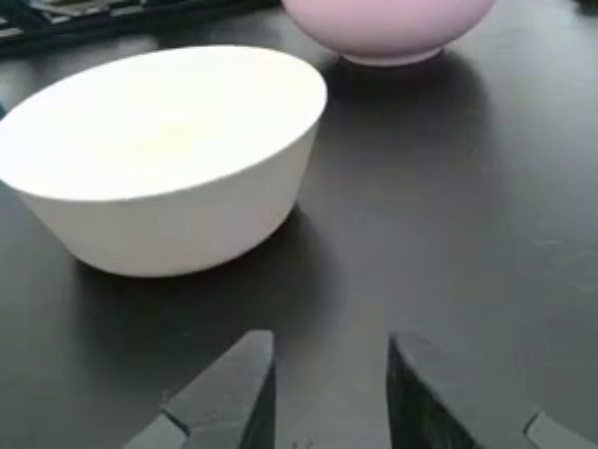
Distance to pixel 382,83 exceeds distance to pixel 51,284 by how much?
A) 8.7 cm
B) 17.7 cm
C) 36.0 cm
B
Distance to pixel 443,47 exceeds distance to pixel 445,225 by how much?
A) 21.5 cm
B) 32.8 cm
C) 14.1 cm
A
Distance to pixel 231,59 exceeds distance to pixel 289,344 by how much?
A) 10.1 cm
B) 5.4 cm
A
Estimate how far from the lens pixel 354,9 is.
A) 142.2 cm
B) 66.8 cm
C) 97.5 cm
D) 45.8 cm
D
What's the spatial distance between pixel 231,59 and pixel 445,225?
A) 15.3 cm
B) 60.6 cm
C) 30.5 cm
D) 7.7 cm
A
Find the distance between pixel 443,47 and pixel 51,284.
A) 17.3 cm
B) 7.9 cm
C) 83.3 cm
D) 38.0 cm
D
